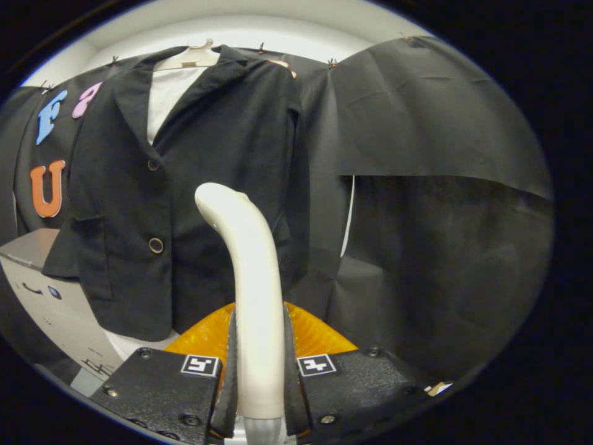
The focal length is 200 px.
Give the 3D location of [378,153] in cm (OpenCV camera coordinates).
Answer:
(29.1, -26.8, 60.7)

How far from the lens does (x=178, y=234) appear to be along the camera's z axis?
23.6 centimetres

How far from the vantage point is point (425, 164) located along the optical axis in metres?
0.449

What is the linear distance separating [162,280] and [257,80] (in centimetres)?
41.6

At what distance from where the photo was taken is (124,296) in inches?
7.63

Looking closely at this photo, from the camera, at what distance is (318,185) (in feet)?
2.879

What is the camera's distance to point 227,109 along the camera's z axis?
0.249 m

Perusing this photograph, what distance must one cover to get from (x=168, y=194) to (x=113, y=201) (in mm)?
90

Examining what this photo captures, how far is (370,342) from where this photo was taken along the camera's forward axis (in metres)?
0.716

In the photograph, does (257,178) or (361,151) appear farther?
(361,151)

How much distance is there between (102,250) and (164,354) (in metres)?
0.257

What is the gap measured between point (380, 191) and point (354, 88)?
538 millimetres

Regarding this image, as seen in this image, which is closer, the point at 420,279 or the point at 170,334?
the point at 170,334

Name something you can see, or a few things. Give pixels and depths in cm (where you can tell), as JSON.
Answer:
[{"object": "black blazer", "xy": [205, 144], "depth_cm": 24.3}, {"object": "white hanger", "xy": [190, 55]}, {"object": "grey box-like machine", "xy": [47, 290]}, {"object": "loose black cloth panel", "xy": [436, 185]}, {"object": "garment steamer", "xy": [249, 271], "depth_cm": 11.2}, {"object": "white shirt", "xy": [168, 99], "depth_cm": 20.8}]

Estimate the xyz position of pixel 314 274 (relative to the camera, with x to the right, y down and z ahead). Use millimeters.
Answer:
(89, 282, 916)

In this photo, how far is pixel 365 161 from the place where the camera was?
0.665 metres

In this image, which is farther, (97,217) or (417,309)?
(417,309)

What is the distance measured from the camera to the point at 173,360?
5.0 centimetres
